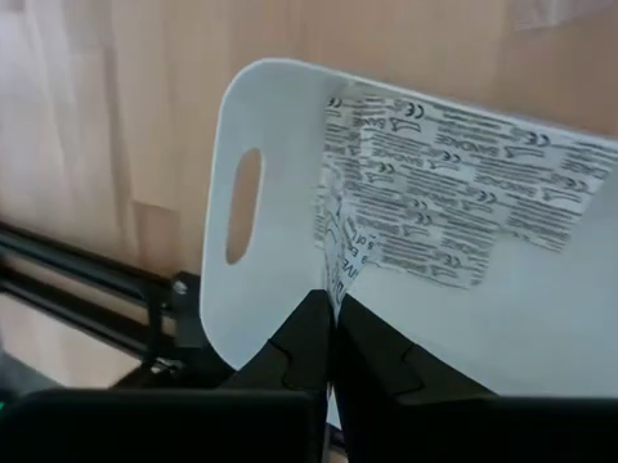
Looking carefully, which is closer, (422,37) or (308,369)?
(308,369)

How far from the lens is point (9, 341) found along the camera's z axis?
46.2 cm

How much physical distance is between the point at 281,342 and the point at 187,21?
23.0 cm

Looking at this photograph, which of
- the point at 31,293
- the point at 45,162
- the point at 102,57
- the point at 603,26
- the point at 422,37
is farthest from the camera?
the point at 31,293

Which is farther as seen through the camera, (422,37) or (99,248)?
(99,248)

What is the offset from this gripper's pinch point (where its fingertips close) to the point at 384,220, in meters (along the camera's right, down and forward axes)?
(0.034, -0.026, 0.105)

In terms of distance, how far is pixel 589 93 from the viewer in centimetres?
17.1

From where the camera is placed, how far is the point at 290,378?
0.062m

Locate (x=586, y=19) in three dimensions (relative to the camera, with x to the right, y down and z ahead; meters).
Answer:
(0.106, -0.081, 0.165)

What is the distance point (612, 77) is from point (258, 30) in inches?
6.43

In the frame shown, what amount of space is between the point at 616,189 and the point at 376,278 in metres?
0.113

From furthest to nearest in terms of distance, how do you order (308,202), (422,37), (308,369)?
1. (308,202)
2. (422,37)
3. (308,369)

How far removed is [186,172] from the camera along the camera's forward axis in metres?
0.277

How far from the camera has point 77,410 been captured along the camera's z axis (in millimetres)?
34

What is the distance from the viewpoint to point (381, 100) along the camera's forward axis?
195mm

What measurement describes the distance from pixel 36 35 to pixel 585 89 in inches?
13.90

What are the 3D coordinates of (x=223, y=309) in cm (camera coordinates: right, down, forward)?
(-4.2, 3.8, 20.0)

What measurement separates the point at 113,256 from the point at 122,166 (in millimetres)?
83

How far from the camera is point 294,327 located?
0.081m

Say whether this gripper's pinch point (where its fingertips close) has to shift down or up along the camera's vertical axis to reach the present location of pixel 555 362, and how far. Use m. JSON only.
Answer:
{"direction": "down", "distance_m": 0.044}

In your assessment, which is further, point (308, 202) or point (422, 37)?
point (308, 202)

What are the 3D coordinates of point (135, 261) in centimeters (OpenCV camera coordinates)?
(-14.0, 2.5, 32.9)

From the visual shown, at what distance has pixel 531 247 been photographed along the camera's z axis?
19.5 centimetres

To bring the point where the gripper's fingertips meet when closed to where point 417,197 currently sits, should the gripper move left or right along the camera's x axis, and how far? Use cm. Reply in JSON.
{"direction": "right", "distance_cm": 4.8}

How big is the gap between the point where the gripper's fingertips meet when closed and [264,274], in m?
0.118

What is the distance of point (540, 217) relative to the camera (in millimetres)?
189

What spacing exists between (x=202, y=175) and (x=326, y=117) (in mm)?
102
